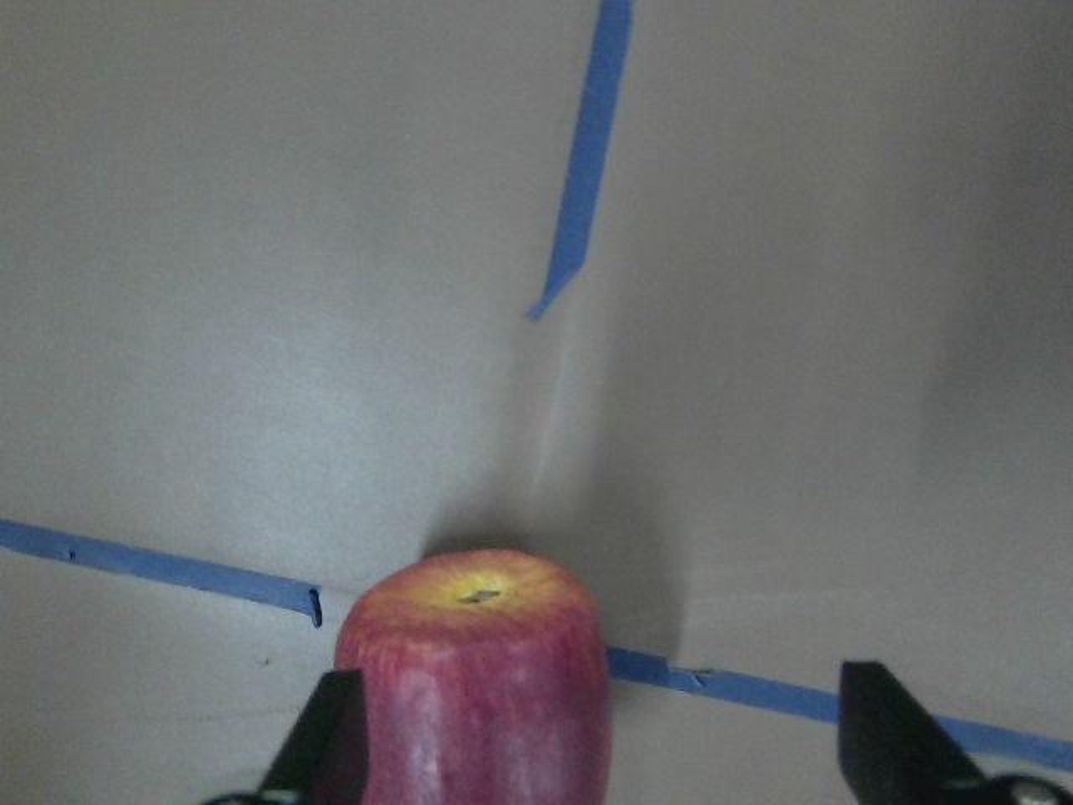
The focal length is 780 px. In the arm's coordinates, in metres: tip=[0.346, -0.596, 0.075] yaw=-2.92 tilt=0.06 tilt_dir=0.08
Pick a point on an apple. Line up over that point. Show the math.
Apple: at (475, 646)
Where the gripper would land: (594, 566)
Gap right in the image: about -0.030 m
Gap up in the image: about -0.005 m
Image right, in the arm's axes = (cos(yaw), sin(yaw)) = (cos(-2.92), sin(-2.92)) = (-0.976, -0.220)
Image up, in the arm's axes = (-sin(yaw), cos(yaw)) = (0.220, -0.976)
Move = gap right * image right + gap up * image up = -0.030 * (-0.976, -0.220) + (-0.005) * (0.220, -0.976) = (0.028, 0.011) m
Goal = tip + move = (0.346, -0.596) + (0.028, 0.011) = (0.374, -0.585) m
Distance to move = sqrt(0.028^2 + 0.011^2) = 0.030 m
Lined up before moving (within 0.02 m)? 0.030 >= 0.02, so no
